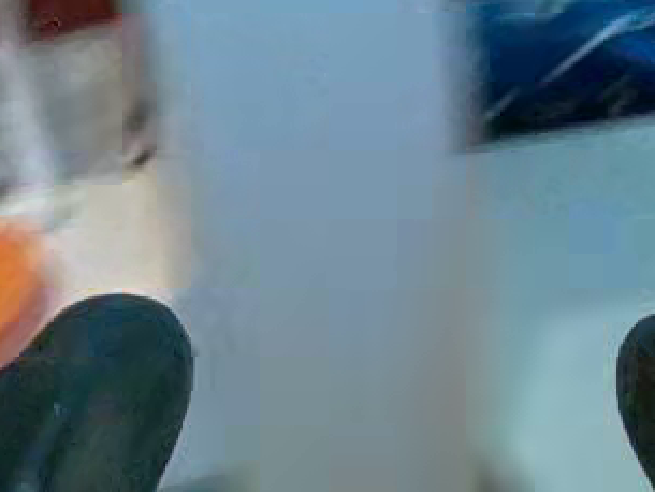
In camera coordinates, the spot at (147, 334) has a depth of 9.2 centimetres.
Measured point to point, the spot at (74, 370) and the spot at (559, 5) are 92.1 centimetres apart.
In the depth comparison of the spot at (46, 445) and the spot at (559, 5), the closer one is the spot at (46, 445).
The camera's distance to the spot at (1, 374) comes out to 7.8 centimetres.
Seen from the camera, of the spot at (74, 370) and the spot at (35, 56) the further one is the spot at (35, 56).
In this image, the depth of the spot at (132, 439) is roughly 8.5 centimetres.
